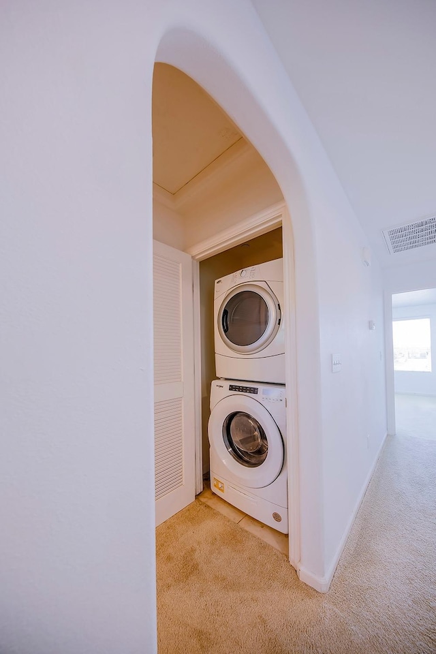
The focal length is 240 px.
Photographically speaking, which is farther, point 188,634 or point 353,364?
point 353,364

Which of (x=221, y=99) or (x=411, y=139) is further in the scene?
(x=411, y=139)

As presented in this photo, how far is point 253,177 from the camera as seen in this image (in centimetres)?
152

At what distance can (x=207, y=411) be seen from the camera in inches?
87.0

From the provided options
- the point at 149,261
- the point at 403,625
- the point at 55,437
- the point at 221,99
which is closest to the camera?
the point at 55,437

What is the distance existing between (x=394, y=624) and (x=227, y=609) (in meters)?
0.72

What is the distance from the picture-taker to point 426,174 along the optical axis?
1.59m

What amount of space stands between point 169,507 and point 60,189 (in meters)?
1.99

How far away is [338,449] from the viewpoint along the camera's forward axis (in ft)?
4.57

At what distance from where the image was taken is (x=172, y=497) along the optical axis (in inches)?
66.6

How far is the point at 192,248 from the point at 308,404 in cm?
144

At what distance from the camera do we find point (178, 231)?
2.02 m

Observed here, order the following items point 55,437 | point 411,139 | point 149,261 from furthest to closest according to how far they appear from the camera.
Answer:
point 411,139 > point 149,261 > point 55,437

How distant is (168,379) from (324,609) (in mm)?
1398

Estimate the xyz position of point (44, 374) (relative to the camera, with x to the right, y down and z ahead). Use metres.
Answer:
(-0.23, 0.06, 0.32)

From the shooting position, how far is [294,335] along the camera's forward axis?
4.25 ft

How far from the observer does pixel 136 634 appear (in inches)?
15.9

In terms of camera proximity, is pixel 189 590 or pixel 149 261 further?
pixel 189 590

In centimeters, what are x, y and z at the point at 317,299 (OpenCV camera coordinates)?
(50, -14, 119)

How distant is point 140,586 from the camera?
1.34 feet

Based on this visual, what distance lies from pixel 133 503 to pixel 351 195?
2262mm

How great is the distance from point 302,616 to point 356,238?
2452mm

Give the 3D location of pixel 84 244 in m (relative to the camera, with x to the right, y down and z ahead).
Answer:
(-0.21, -0.13, 0.36)
